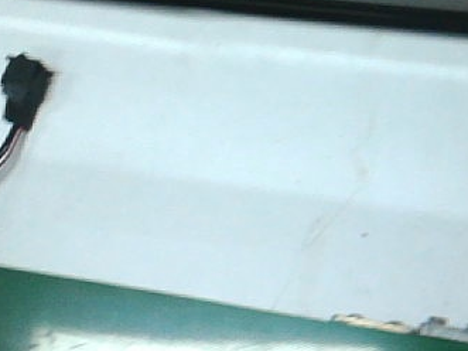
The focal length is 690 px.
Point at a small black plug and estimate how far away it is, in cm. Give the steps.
Pixel: (26, 78)
Endpoints: (8, 119), (34, 60)
Span in pixels = sqrt((34 - 8)^2 + (119 - 60)^2) = 64 px
True span ≈ 3.5 cm
Depth = focal length * true span / span in pixels = 690 * 3.5 / 64 = 37.7 cm
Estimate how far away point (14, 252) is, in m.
0.359
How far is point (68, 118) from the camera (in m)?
0.379
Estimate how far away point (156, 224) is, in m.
0.354
